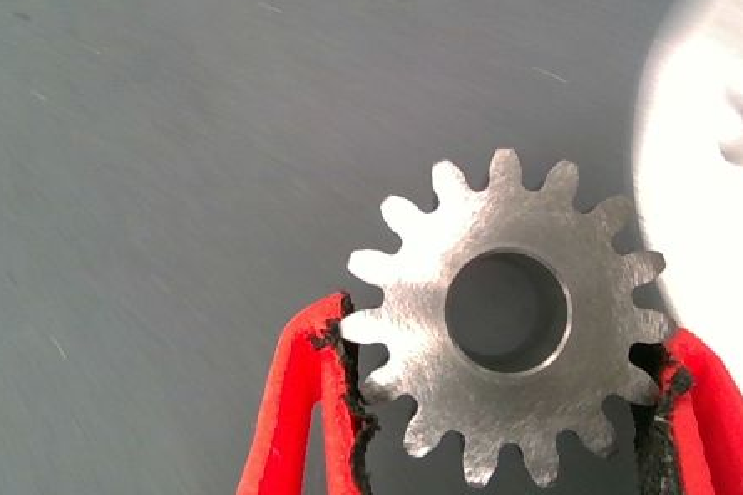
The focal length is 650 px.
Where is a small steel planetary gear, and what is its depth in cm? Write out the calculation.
Pixel: (497, 410)
Edge pixels: (368, 399), (617, 252)
Apparent span = sqrt((617 - 368)**2 + (399 - 252)**2) = 289 px
True span ~ 3.5 cm
Depth = focal length * true span / apparent span = 650 * 3.5 / 289 = 7.9 cm
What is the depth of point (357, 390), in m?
0.082
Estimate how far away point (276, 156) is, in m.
0.133
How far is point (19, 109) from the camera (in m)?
0.136
